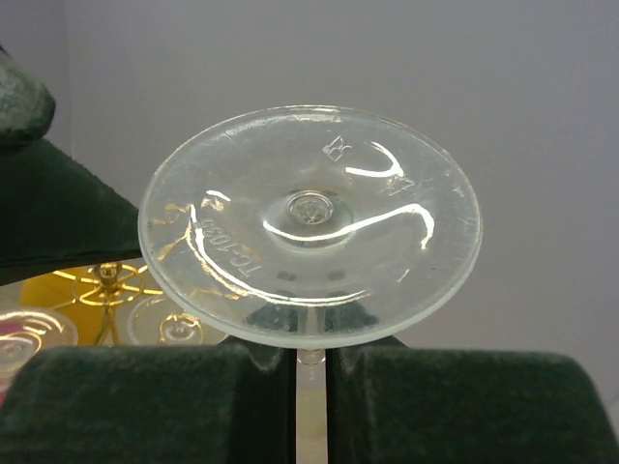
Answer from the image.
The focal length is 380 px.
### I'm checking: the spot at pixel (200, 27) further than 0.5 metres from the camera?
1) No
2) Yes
2) Yes

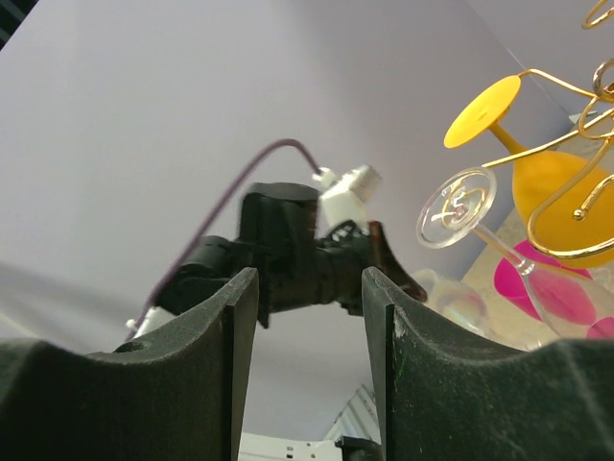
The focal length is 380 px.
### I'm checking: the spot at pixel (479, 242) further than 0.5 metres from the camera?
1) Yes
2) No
1) Yes

